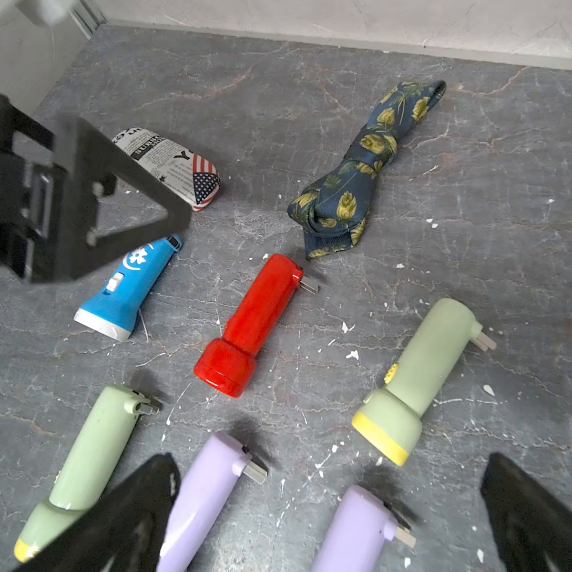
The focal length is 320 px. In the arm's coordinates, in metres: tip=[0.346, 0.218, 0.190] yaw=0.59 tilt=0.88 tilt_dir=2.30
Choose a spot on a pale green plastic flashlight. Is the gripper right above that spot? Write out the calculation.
Pale green plastic flashlight: at (386, 420)
Going straight down, the gripper lands at: (371, 448)
Gap right in the picture ≈ 0.013 m
Gap up in the picture ≈ 0.018 m
Picture right, in the arm's axes = (cos(yaw), sin(yaw)) = (cos(0.59), sin(0.59)) = (0.831, 0.556)
Picture up, in the arm's axes = (-sin(yaw), cos(yaw)) = (-0.556, 0.831)
Move = gap right × picture right + gap up × picture up = 0.013 × (0.831, 0.556) + 0.018 × (-0.556, 0.831) = (0.001, 0.022) m
New position = tip + move = (0.346, 0.218) + (0.001, 0.022) = (0.347, 0.240) m
Length of the move = √(0.001² + 0.022²) = 0.022 m
Lined up (within 0.02 m)? 0.022 ≥ 0.02, so no
